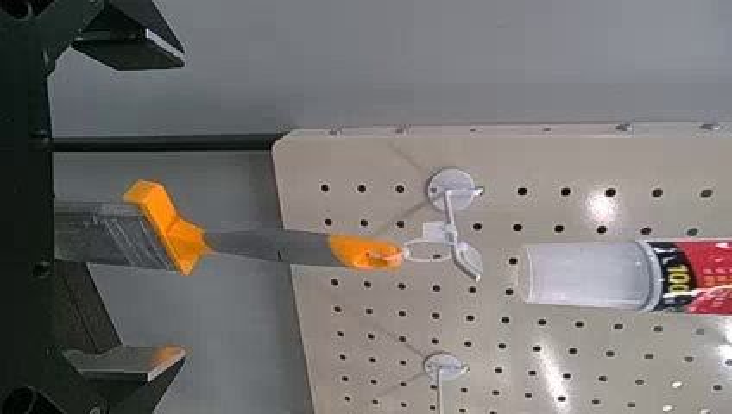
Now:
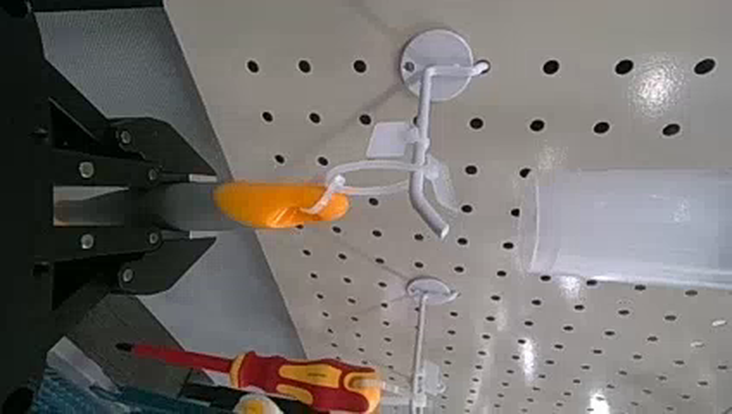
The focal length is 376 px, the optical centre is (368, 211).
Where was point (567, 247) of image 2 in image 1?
[547, 284]
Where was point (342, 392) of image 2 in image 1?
out of view
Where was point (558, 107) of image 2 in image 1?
[529, 216]
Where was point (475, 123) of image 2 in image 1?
[477, 226]
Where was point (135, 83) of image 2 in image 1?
[220, 198]
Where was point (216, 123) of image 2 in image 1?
[288, 226]
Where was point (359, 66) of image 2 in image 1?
[399, 189]
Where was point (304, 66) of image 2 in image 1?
[361, 188]
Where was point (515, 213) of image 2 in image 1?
[509, 292]
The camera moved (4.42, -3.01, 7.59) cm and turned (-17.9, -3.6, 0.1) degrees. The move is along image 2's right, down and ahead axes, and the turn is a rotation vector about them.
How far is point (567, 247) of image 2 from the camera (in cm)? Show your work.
Same point in image 1: (547, 284)
Lens distortion: small
Corrected for the turn = (547, 284) rotated by (17.9, 3.6, -0.1) degrees = (575, 165)
Disparity in y = 165 - 247 = -82 px
Pixels from centre = 165 - 211 = -46 px
Depth = (focal length * move down - pixels from centre * move ahead) / disparity = (376 * (-3.01) - (-46) * 7.59) / (-82) = (-1131.76 - (-349.14)) / (-82) = -782.62 / (-82) = 9.5 cm
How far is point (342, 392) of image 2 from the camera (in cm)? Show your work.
Same point in image 1: out of view, so can't triangulate
Depth by eye ≈ 23.0 cm
